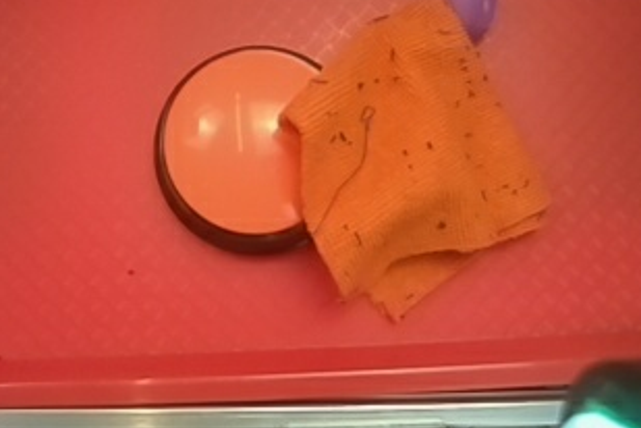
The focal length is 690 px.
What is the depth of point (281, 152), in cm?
26.7
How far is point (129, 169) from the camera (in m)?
0.299
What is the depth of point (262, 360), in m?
0.291
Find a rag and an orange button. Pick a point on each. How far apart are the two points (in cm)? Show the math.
Rag: pixel (411, 156), depth: about 25.9 cm
Orange button: pixel (233, 148), depth: about 26.7 cm
Gap across the image: about 6.8 cm
Depth gap = 26.7 - 25.9 = 0.8 cm
Straight-line distance = sqrt(gap across the image^2 + depth gap^2) = sqrt(6.8^2 + 0.8^2) = 6.8 cm
